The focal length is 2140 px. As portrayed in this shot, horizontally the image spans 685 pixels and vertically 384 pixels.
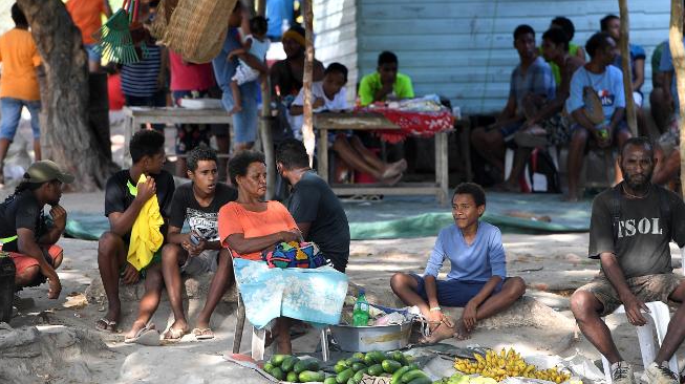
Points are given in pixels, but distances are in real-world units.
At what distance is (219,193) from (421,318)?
1.68 metres

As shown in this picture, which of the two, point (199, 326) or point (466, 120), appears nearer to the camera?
point (199, 326)

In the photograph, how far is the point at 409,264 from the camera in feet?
52.1

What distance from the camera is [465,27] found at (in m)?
25.2

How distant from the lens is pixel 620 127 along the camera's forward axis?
2184 centimetres

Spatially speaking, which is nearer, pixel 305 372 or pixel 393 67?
pixel 305 372

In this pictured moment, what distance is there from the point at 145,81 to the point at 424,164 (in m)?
3.53

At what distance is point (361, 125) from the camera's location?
20.5 meters

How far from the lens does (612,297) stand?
1141 centimetres

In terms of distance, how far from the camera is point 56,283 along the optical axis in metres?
12.9

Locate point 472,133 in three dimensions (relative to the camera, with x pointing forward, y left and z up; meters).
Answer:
(23.90, -1.45, 0.65)

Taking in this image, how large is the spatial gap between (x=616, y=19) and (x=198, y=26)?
28.9ft

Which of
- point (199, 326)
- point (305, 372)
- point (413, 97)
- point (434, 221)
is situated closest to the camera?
point (305, 372)

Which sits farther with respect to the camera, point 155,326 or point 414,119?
point 414,119

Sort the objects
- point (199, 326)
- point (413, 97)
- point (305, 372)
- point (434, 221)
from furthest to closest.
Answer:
point (413, 97) → point (434, 221) → point (199, 326) → point (305, 372)

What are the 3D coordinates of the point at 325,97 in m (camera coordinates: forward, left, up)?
(21.28, 0.17, 0.95)

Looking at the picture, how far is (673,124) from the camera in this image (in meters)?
21.1

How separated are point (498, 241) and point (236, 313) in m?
1.85

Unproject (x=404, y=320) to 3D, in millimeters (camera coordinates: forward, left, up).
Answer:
(11895, -344, -715)

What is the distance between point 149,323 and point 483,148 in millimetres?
11279

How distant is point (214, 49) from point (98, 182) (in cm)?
757

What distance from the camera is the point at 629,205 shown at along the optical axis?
11445 mm

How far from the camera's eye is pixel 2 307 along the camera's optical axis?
12.1 m
